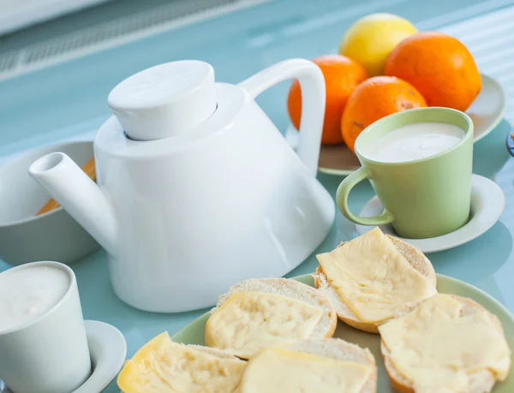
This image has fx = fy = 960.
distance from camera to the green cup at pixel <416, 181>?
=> 692 mm
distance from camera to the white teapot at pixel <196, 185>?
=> 692 mm
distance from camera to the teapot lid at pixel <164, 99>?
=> 685 mm
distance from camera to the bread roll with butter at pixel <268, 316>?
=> 657 mm
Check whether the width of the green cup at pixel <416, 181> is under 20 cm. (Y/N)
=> Y
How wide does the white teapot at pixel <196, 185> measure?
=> 187 mm
